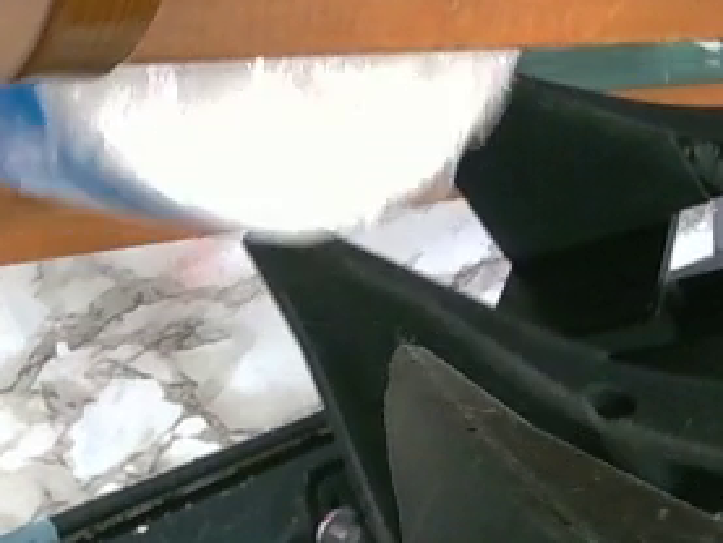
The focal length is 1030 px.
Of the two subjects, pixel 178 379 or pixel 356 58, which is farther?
pixel 178 379

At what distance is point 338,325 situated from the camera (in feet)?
0.737

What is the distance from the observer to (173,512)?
47.9cm

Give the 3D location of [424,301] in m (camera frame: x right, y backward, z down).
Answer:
(0.012, -0.215, 0.006)

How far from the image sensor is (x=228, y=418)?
491 millimetres

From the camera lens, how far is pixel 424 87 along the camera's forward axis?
0.493ft

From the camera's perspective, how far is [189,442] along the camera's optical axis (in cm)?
47.7

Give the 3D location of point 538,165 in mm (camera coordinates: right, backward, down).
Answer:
(49, -297, -30)

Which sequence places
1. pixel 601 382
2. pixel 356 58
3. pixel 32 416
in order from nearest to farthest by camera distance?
pixel 356 58 < pixel 601 382 < pixel 32 416

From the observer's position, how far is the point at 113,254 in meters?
0.433

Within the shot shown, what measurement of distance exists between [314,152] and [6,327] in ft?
0.990

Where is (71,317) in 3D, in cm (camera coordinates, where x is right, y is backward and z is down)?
(-12.4, -42.5, 2.0)

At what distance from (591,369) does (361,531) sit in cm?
36.7

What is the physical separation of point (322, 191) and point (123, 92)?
0.037 meters

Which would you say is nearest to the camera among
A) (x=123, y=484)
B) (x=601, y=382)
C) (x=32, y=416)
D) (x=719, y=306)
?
(x=601, y=382)

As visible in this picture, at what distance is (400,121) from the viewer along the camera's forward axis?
0.149m

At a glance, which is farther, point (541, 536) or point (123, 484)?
point (123, 484)

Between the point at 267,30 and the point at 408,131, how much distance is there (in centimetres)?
4.1

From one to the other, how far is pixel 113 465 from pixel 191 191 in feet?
1.140

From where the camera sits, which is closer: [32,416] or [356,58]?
[356,58]

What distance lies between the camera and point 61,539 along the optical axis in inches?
17.61

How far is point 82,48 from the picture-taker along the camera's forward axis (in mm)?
92

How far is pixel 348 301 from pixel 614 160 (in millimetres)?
106
